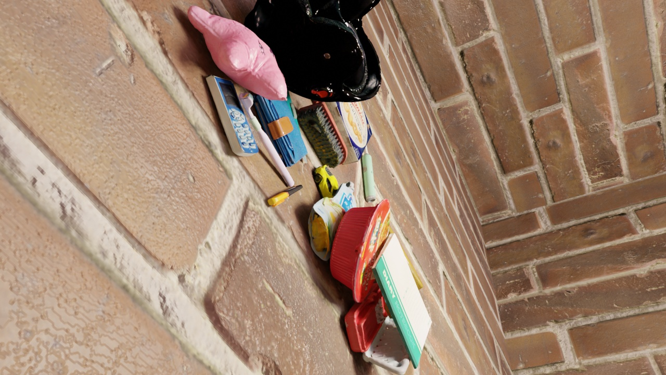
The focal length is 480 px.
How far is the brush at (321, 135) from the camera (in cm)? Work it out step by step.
Edges: (308, 105), (336, 165)
Real span across the line of sight ~ 13.8 cm
Span in the image = sqrt((336 - 308)**2 + (165 - 105)**2) = 66 px
Distance from the camera = focal length * real span / span in the image = 480 * 13.8 / 66 = 100.4 cm
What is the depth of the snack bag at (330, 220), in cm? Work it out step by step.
Edges: (352, 182), (314, 253)
Real span across the line of sight ~ 15.1 cm
Span in the image = sqrt((352 - 314)**2 + (253 - 182)**2) = 81 px
Distance from the camera = focal length * real span / span in the image = 480 * 15.1 / 81 = 89.5 cm
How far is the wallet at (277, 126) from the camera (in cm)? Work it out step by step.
Edges: (268, 99), (290, 166)
Real span across the line of sight ~ 12.3 cm
Span in the image = sqrt((290 - 268)**2 + (166 - 99)**2) = 71 px
Distance from the camera = focal length * real span / span in the image = 480 * 12.3 / 71 = 83.2 cm
